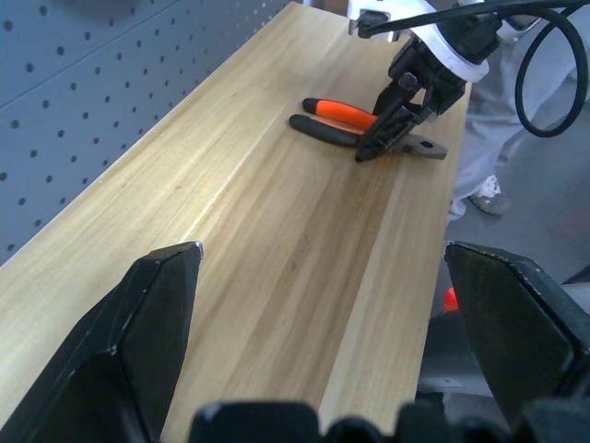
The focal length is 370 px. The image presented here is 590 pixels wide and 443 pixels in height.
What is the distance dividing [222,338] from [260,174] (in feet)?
0.495

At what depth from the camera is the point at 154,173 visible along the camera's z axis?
0.316m

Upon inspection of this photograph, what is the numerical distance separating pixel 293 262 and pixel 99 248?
0.470 ft

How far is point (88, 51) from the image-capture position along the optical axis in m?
0.252

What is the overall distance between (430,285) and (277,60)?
331mm

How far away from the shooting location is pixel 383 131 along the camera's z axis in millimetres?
315

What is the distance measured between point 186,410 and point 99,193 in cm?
18.6

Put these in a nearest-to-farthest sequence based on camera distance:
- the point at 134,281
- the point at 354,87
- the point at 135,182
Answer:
the point at 134,281, the point at 135,182, the point at 354,87

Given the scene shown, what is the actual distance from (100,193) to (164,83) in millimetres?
125

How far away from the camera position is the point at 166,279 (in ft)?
0.253

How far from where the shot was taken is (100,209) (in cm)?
28.6

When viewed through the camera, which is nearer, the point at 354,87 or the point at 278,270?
the point at 278,270

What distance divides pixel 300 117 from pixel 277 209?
0.374ft

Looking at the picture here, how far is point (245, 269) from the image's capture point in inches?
10.62

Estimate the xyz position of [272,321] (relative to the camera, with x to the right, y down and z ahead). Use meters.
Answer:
(-0.015, 0.067, 0.249)

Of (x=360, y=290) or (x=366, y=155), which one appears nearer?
(x=360, y=290)

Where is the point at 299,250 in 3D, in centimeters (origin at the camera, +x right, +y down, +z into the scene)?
(0.4, 2.1, 28.5)

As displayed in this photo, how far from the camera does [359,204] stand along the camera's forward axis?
321 millimetres

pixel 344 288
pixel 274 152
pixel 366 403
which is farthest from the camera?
pixel 274 152

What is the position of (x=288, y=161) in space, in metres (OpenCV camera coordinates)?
(-0.006, -0.058, 0.344)

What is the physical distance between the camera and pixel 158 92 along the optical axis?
13.47 inches

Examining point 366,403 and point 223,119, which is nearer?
point 366,403

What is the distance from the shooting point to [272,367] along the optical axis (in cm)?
23.0
